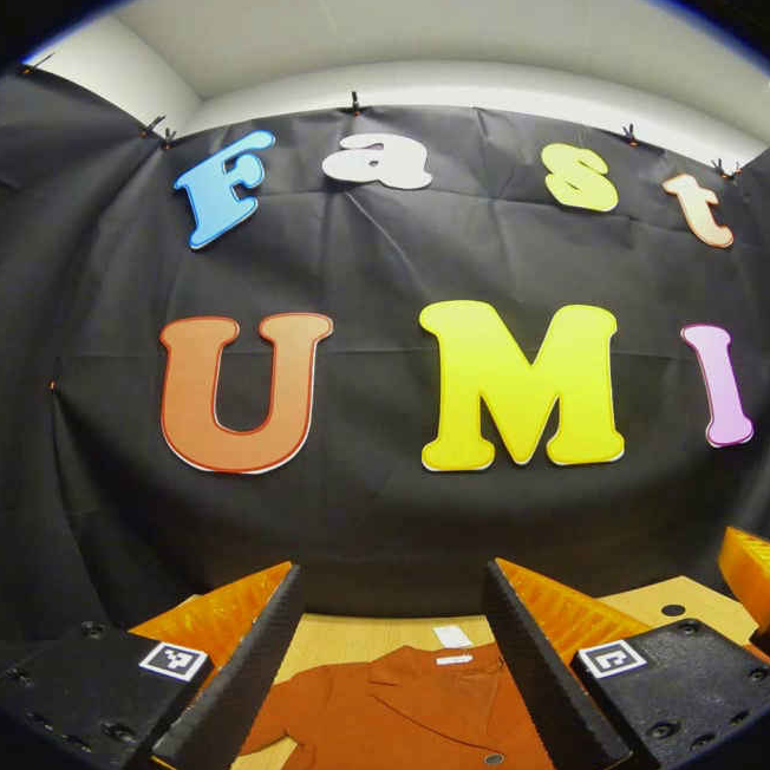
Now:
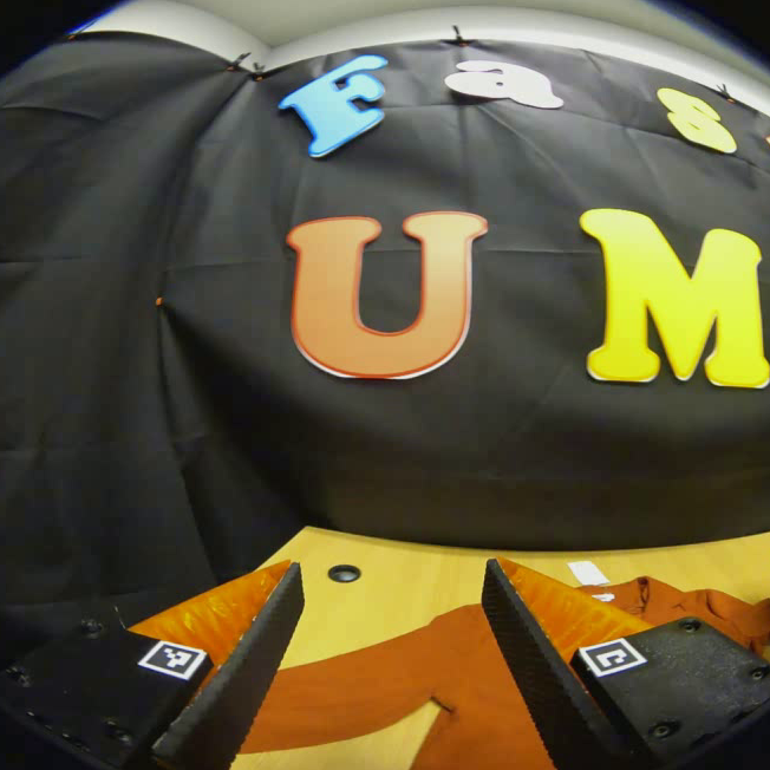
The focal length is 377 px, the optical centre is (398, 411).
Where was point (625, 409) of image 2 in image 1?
[462, 494]
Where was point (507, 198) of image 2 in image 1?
[355, 296]
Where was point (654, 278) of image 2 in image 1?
[491, 369]
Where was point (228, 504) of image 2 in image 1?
[121, 575]
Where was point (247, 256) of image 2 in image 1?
[126, 350]
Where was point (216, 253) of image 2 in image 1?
[105, 343]
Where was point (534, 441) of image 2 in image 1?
[370, 527]
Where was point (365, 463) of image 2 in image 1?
[226, 545]
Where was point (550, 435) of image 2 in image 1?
[386, 522]
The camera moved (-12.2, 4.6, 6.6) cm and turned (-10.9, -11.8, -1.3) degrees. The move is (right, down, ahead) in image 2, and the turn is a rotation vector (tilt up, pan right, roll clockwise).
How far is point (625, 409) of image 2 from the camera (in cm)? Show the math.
Same point in image 1: (462, 494)
Lens distortion: too large to triangulate
Estimated depth ≈ 47.4 cm
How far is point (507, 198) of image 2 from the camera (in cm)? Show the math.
Same point in image 1: (355, 296)
Lens distortion: too large to triangulate
Estimated depth ≈ 49.4 cm
